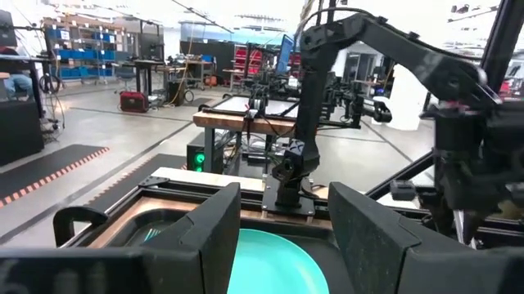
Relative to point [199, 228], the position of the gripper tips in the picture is higher.
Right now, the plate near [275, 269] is 39.2 cm from the gripper tips.
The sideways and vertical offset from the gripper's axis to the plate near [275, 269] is 0.9 cm to the right and 29.3 cm down.
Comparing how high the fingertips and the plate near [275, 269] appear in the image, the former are higher.
